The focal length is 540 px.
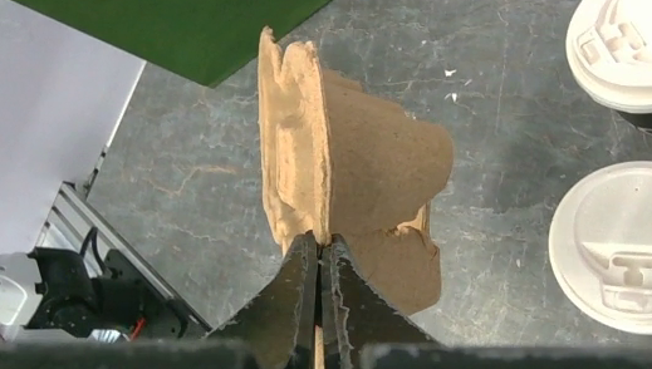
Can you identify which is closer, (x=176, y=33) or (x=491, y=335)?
(x=491, y=335)

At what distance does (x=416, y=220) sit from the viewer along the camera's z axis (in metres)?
0.18

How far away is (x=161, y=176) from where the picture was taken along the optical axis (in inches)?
28.88

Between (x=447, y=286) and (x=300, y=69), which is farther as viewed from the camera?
(x=447, y=286)

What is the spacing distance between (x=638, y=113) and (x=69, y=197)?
0.81 meters

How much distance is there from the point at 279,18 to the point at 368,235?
19.94 inches

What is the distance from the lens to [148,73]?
0.81 m

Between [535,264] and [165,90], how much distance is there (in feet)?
1.85

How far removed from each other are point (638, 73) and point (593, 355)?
308 mm

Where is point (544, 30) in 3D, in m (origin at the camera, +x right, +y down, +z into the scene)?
(0.183, -0.129, 0.453)

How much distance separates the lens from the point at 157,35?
0.60 metres

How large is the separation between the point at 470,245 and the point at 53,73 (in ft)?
2.25

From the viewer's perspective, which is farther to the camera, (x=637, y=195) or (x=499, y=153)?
(x=499, y=153)

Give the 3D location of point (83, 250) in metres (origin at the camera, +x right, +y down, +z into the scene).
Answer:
(-0.352, 0.096, 0.787)

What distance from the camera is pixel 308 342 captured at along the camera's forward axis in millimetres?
77

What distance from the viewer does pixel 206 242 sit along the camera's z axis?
0.65 metres

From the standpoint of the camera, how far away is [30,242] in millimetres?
901

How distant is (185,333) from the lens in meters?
0.63

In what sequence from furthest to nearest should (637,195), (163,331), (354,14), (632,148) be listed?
(163,331)
(354,14)
(632,148)
(637,195)

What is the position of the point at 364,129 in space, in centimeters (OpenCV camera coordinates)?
(1.1, -1.5, 15.1)

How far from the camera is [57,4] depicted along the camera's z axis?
530mm

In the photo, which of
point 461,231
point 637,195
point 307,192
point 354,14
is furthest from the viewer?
point 354,14

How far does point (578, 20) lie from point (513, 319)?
0.730ft
